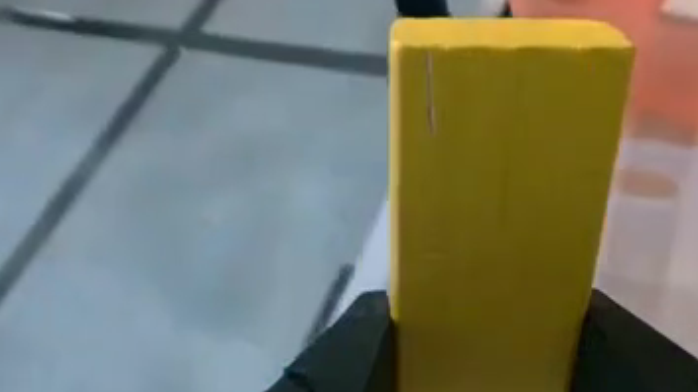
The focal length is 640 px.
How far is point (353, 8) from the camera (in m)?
1.772
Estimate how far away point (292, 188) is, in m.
1.466
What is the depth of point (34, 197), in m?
1.636
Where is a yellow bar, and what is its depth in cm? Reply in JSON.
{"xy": [501, 249], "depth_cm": 8.4}
